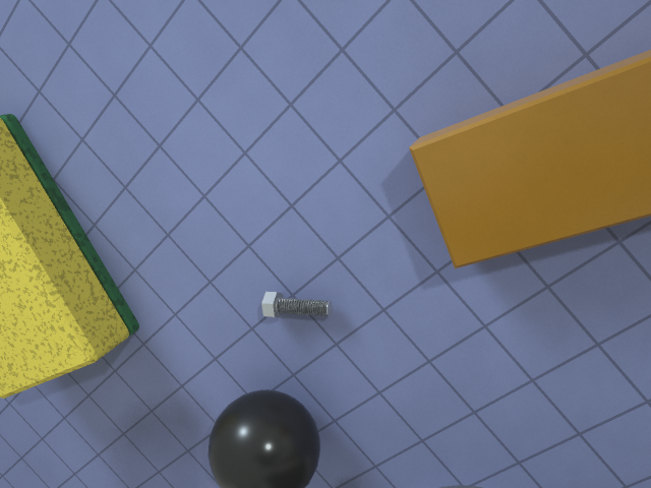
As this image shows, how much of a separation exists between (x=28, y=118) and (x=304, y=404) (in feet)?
0.530

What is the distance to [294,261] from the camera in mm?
210

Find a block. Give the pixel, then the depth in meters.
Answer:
[543, 165], 0.151 meters

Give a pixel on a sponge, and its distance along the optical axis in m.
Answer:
(48, 277), 0.215 m

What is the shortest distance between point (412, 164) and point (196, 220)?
8.7 cm

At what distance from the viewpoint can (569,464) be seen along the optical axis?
201 mm

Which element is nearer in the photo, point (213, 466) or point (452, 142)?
point (452, 142)

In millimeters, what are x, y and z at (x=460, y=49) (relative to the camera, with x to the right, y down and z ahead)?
(40, -58, 167)

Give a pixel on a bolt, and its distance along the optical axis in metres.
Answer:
(293, 306), 0.208 metres

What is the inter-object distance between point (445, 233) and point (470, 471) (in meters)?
0.105

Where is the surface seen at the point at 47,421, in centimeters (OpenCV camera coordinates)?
(-14.3, 9.1, 28.9)

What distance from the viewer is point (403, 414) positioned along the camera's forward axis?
0.710ft

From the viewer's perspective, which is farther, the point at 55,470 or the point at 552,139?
the point at 55,470

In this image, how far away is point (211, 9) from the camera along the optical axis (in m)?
0.188

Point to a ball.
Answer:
[264, 442]

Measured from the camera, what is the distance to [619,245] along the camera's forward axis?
0.560ft

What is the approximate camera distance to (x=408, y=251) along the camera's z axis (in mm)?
194

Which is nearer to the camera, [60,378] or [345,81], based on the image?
[345,81]

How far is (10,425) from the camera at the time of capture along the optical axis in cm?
30.0

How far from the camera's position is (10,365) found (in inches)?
9.31

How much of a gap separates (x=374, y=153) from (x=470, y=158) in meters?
0.038
